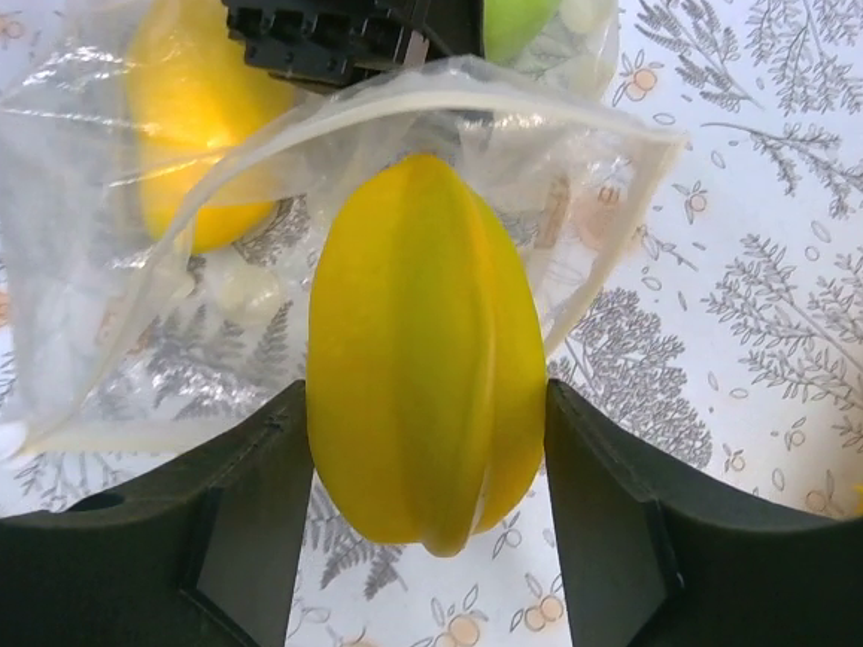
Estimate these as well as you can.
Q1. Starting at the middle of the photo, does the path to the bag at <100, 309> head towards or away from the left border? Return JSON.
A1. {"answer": "towards"}

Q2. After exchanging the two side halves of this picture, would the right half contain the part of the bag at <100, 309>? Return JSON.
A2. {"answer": "yes"}

